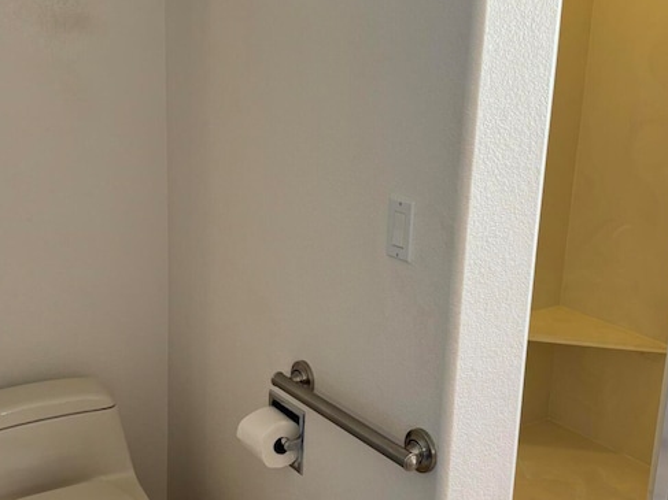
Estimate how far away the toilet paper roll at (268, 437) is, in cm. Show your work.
Edge pixels: (246, 415), (296, 463)
True size: about 15.5 cm
Size in pixels = sqrt((296 - 246)^2 + (463 - 415)^2) = 69 px
Focal length: about 910 px
Depth = focal length * true size / size in pixels = 910 * 15.5 / 69 = 204.4 cm
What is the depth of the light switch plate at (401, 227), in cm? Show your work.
Edge pixels: (401, 200), (398, 260)
True size: about 11.3 cm
Size in pixels = sqrt((401 - 398)^2 + (260 - 200)^2) = 60 px
Depth = focal length * true size / size in pixels = 910 * 11.3 / 60 = 171.4 cm
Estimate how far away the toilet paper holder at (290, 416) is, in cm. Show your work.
Edge pixels: (269, 392), (300, 474)
True size: about 20.1 cm
Size in pixels = sqrt((300 - 269)^2 + (474 - 392)^2) = 88 px
Depth = focal length * true size / size in pixels = 910 * 20.1 / 88 = 207.9 cm
